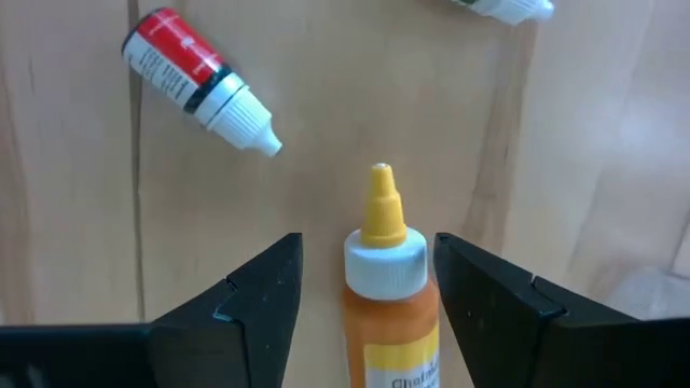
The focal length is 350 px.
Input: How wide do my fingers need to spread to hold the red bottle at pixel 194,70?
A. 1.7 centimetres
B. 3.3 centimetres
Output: A
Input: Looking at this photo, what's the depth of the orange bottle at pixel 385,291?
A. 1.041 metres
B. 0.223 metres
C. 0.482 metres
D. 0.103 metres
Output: D
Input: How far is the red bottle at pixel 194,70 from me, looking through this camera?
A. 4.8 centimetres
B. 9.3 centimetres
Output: B
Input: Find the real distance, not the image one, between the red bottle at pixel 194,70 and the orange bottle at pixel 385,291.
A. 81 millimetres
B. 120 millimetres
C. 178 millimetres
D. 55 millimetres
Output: A
